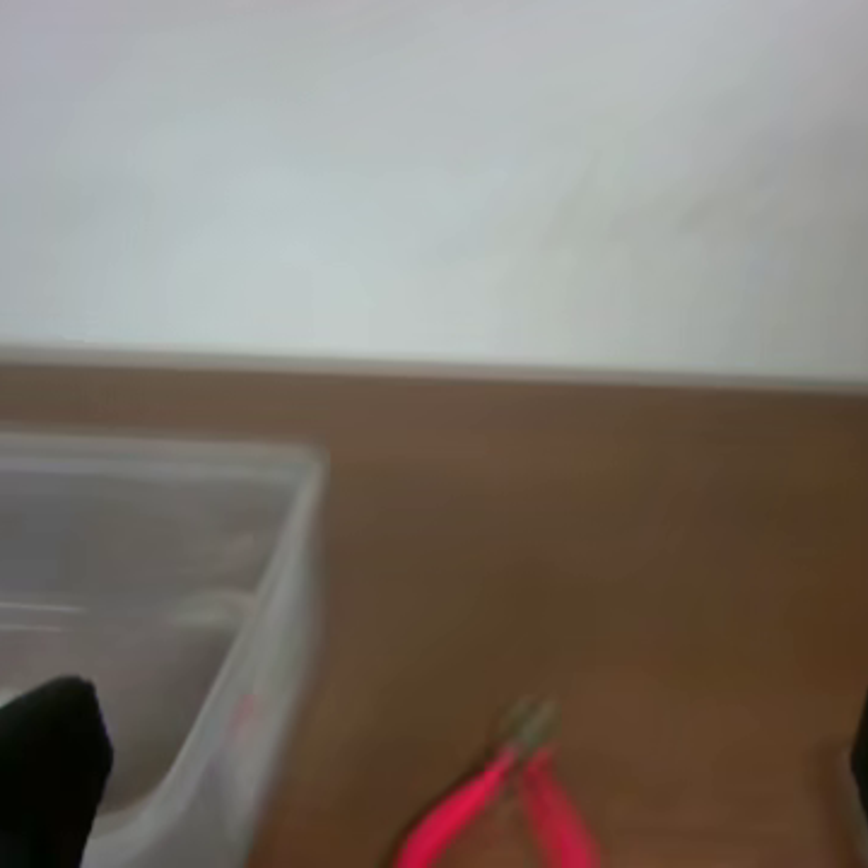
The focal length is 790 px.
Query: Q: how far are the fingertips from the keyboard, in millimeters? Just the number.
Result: can't see any keyboard
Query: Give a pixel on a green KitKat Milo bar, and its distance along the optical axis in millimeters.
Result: not in this picture
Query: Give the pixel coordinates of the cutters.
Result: (476, 796)
